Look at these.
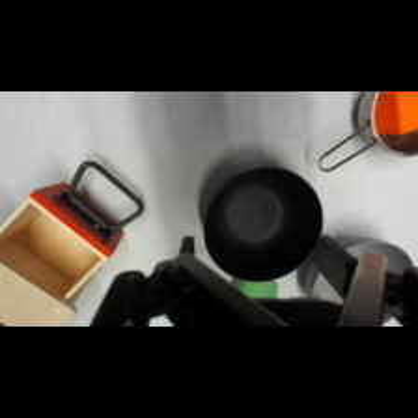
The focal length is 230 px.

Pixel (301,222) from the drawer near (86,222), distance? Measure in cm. 31.9
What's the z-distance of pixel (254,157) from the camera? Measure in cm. 35.7
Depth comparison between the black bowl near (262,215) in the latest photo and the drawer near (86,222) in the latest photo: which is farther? black bowl
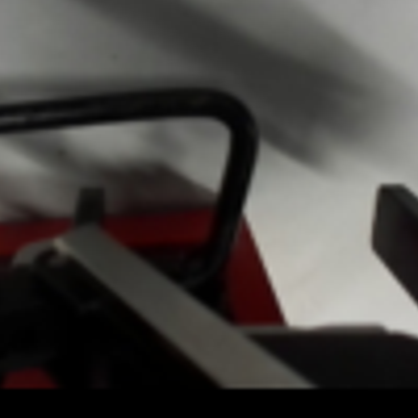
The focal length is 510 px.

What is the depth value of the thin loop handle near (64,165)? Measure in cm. 17.3
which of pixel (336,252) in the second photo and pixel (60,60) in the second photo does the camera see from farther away pixel (336,252) in the second photo
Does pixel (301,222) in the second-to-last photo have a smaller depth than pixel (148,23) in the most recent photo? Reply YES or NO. NO.
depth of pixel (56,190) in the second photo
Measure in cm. 17.9
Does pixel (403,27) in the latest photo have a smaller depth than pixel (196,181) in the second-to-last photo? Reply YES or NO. YES.
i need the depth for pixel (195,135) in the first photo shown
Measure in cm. 33.9
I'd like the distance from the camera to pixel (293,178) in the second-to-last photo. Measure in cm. 31.8
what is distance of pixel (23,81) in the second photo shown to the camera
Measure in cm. 15.0
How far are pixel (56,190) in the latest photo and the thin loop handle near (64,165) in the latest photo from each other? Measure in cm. 1.1
